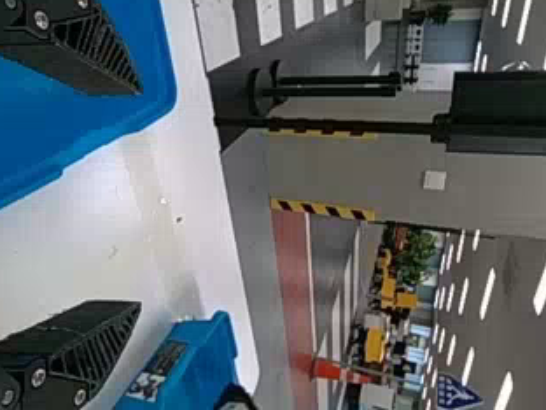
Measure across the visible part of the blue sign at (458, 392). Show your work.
Actual size ~ 40.6 cm
Endpoints: (438, 392), (476, 392)
Size in pixels = 476 - 438 = 38 px
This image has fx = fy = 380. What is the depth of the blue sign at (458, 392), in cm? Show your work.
Depth = focal length * actual size / size in pixels = 380 * 40.6 / 38 = 406.0 cm
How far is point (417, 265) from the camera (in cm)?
1051.6
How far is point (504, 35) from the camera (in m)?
7.793
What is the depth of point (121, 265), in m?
0.456
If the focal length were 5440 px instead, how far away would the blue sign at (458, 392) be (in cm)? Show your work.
Depth = focal length * actual size / size in pixels = 5440 * 40.6 / 38 = 5812.2 cm
